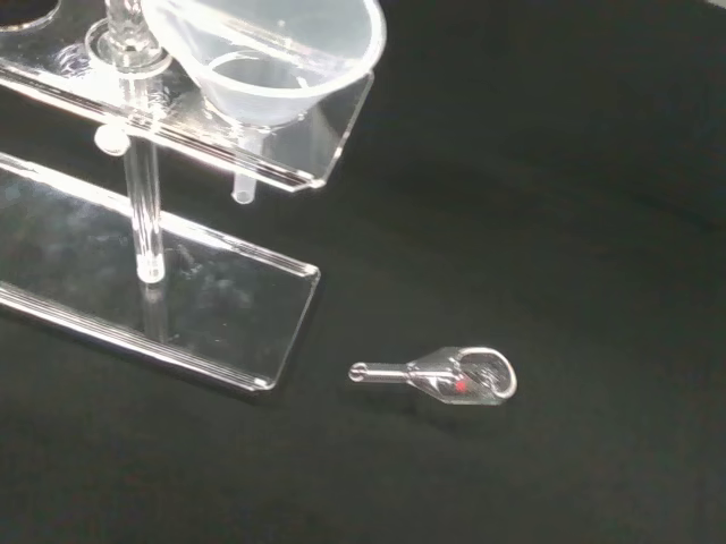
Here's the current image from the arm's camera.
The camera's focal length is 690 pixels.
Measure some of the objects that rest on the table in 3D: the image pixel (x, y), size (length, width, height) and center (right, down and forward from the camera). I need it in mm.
- small glass funnel: [465, 375]; [106, 32, 21]; [45, 66, 441] mm

